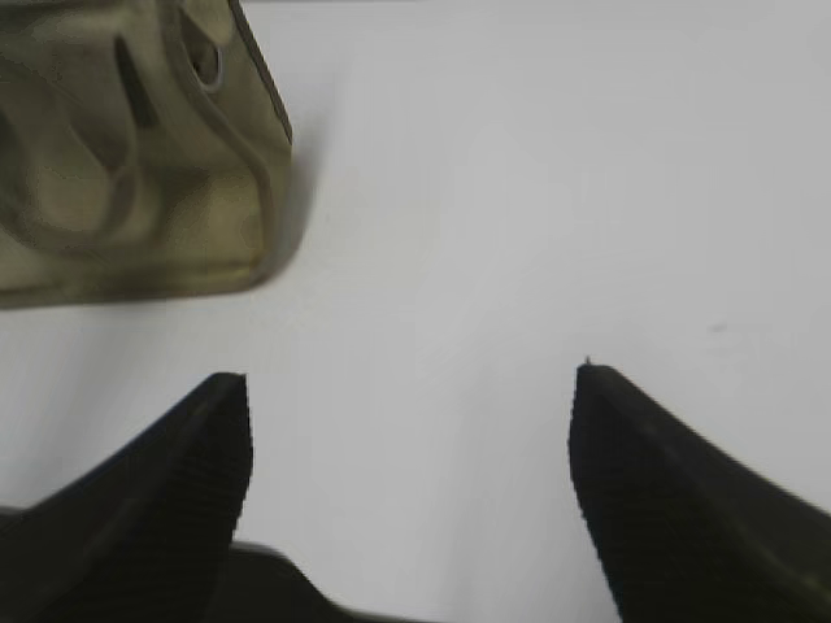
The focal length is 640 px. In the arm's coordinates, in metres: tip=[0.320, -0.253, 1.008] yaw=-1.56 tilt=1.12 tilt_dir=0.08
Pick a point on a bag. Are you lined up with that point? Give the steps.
Bag: at (130, 156)
Going straight down, the gripper lands: below the image
Gap right in the image ≈ -0.185 m
Gap up in the image ≈ 0.255 m
Image right, in the arm's axes = (cos(yaw), sin(yaw)) = (cos(-1.56), sin(-1.56)) = (0.011, -1.000)
Image up, in the arm's axes = (-sin(yaw), cos(yaw)) = (1.000, 0.011)
Move = gap right × image right + gap up × image up = -0.185 × (0.011, -1.000) + 0.255 × (1.000, 0.011) = (0.253, 0.188) m
Target = tip + move = (0.320, -0.253) + (0.253, 0.188) = (0.573, -0.065) m
Distance to move = √(0.253² + 0.188²) = 0.315 m
Lined up (within 0.02 m)? 0.315 ≥ 0.02, so no
